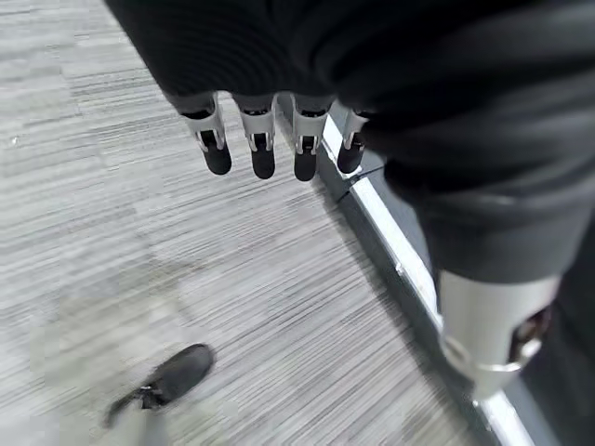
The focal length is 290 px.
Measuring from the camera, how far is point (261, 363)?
1.874ft

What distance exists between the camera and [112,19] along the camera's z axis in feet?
2.388

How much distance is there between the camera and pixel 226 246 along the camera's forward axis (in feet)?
2.050

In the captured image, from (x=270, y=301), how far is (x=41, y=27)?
32.37 inches

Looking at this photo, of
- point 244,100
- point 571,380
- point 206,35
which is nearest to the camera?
point 206,35

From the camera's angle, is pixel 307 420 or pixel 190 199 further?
pixel 190 199

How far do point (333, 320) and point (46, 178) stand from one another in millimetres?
639

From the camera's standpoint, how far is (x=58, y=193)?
0.551m

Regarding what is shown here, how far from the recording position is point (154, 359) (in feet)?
1.691

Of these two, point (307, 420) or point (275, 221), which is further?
point (275, 221)

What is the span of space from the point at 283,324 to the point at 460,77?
0.607 meters

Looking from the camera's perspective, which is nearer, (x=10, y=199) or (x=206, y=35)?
(x=206, y=35)

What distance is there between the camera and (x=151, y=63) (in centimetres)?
8.1

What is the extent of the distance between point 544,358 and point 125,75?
3.736ft

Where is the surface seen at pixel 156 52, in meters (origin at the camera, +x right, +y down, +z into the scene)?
(-0.037, -0.047, 0.073)

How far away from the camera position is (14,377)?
1.455ft

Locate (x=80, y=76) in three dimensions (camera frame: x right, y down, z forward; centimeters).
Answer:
(-49.7, -36.7, 64.6)

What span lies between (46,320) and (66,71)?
1.781 ft

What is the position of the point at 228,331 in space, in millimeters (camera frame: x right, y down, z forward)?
(-147, 179, 570)

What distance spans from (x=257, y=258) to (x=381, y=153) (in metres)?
0.591

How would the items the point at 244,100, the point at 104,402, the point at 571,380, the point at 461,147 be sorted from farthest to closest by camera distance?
the point at 571,380 > the point at 104,402 > the point at 244,100 > the point at 461,147

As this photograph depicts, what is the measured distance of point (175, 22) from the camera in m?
0.062

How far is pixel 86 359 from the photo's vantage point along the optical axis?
483 millimetres
